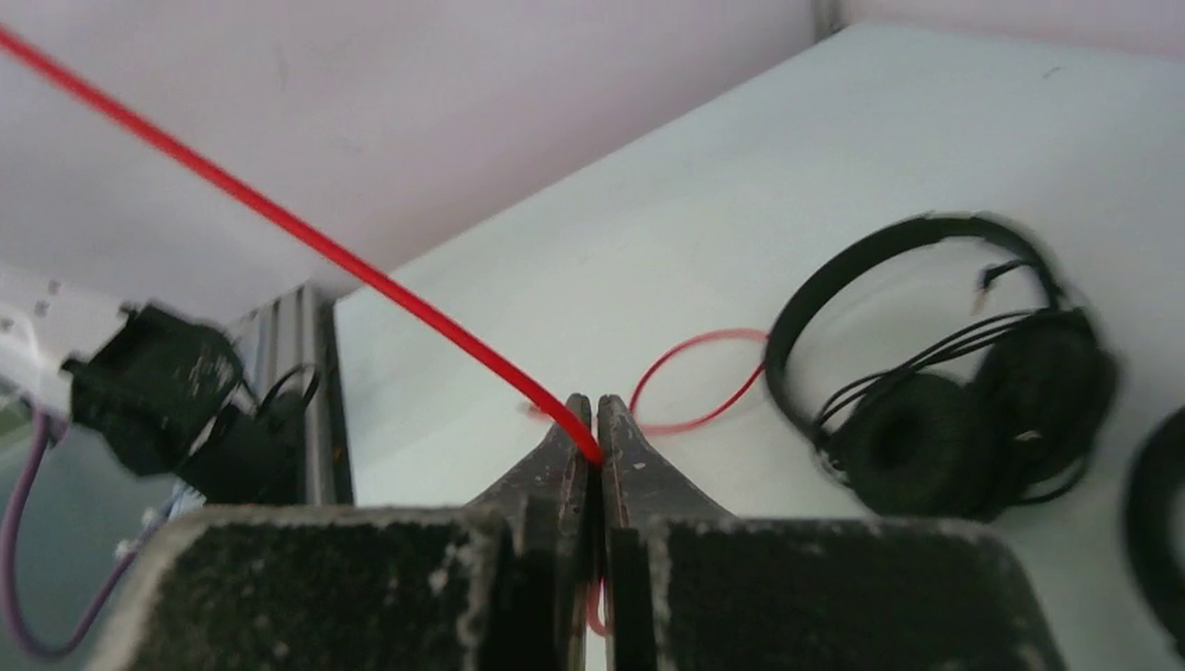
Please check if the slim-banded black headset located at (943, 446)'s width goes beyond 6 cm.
yes
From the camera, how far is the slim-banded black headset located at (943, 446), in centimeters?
23.6
